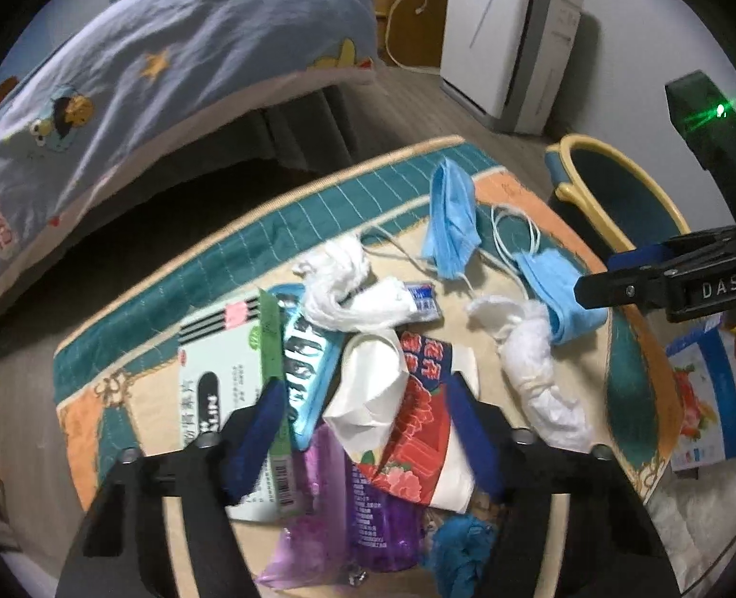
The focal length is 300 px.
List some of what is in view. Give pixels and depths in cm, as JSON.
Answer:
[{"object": "medicine box", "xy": [217, 368], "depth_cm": 14.5}, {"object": "red packet", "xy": [422, 420], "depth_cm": 13.0}, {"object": "quilted mat", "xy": [317, 201], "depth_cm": 23.7}, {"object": "crushed paper cup", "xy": [372, 393], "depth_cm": 12.6}]

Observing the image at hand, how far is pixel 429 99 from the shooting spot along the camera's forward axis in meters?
0.823

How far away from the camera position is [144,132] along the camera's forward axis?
249mm

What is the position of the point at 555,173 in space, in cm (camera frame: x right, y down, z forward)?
(19.5, -13.1, 24.1)

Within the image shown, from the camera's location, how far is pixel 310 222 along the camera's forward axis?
0.743 feet

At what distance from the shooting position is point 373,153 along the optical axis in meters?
0.645

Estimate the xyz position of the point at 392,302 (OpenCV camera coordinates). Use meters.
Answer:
(0.014, 0.002, 0.165)

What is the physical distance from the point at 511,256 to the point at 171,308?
264mm

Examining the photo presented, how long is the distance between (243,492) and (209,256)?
18.8cm

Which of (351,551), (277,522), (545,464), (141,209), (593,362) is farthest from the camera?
(141,209)

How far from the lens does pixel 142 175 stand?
33.7cm

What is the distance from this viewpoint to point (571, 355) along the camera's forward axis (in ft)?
0.571

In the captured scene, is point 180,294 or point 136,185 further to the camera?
point 136,185

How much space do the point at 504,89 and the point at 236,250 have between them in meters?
0.826

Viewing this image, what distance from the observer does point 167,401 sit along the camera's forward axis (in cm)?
16.0

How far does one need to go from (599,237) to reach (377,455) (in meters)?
0.266

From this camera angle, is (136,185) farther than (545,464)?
Yes

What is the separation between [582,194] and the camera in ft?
0.700
